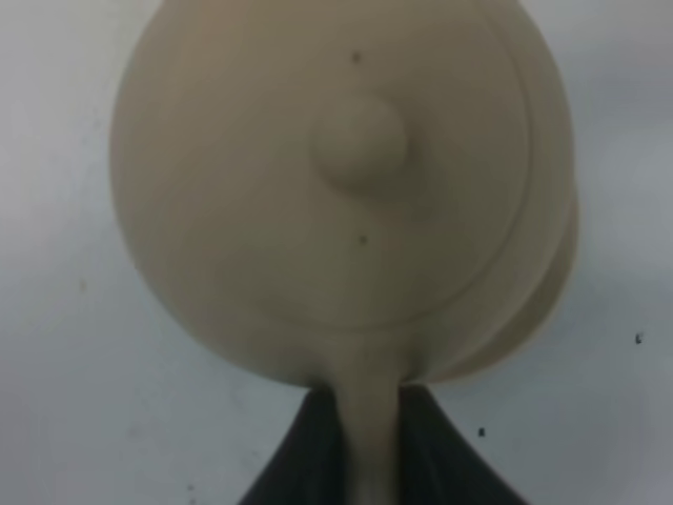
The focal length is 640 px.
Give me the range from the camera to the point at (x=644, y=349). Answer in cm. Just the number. 24.8
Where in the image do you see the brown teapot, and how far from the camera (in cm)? (x=347, y=201), 13.8 centimetres
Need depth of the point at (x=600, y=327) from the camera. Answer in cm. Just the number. 24.4
